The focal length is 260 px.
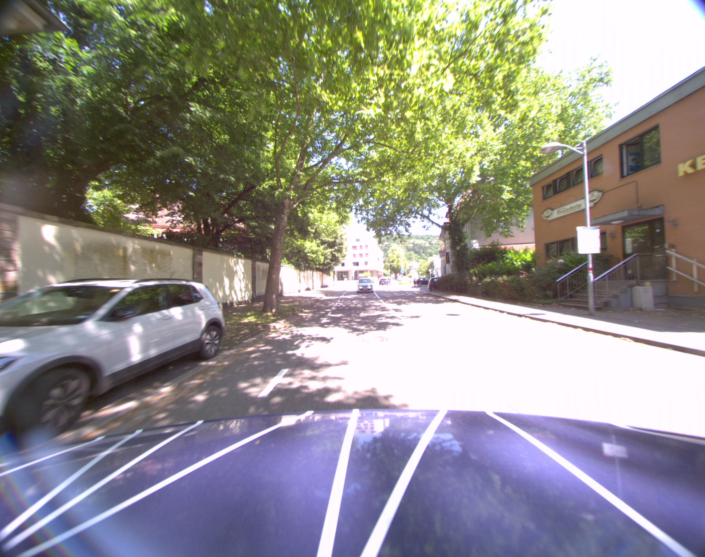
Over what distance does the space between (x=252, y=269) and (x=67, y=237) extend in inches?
390

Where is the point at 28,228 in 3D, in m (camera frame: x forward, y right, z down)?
(5.54, -6.78, -1.04)

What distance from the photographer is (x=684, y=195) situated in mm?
8505

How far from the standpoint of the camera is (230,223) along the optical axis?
15.6 meters

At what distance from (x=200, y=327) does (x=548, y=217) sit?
17.6m

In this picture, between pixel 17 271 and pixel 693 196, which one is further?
pixel 693 196

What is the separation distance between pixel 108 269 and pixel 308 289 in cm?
2259

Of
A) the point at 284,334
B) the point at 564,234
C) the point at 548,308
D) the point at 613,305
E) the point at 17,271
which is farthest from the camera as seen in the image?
the point at 564,234

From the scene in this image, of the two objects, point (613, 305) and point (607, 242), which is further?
point (607, 242)

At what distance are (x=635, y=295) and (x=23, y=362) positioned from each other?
1442cm

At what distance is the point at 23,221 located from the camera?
541 centimetres

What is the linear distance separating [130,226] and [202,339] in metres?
28.6

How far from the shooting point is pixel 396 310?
43.7ft

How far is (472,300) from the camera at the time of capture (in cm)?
1648

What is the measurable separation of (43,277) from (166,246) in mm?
3648

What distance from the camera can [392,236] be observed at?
26462mm

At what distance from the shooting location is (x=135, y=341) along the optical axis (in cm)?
351

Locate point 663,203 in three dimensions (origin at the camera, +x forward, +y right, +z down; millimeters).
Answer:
(9086, 11099, -2667)

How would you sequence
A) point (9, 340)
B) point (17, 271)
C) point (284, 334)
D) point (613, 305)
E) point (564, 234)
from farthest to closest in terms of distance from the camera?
1. point (564, 234)
2. point (613, 305)
3. point (284, 334)
4. point (17, 271)
5. point (9, 340)

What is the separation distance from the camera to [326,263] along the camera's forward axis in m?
35.4

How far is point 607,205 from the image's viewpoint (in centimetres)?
1117

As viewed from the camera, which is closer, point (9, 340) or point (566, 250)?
point (9, 340)

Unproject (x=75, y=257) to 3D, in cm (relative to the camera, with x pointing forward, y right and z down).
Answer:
(640, -672, -51)
